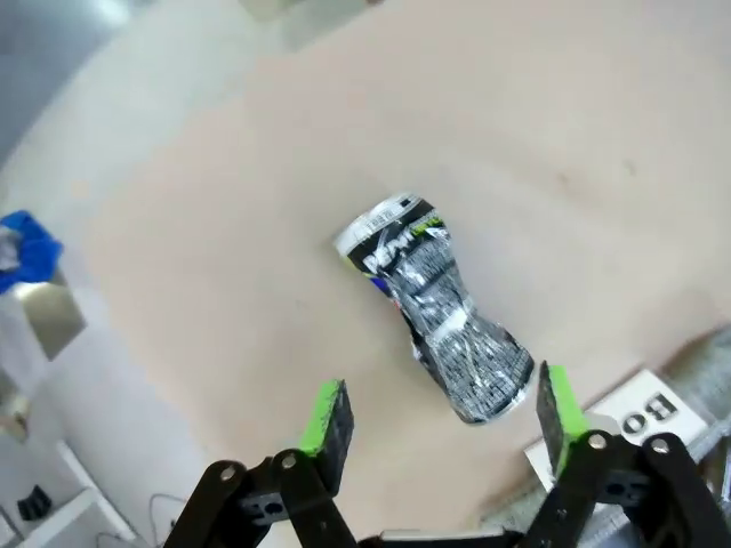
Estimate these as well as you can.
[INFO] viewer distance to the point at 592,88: 0.245 metres
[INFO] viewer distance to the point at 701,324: 0.252 metres
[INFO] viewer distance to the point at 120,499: 0.896 metres
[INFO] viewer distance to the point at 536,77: 0.247 metres
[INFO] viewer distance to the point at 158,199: 0.263 metres
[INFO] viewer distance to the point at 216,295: 0.266 metres
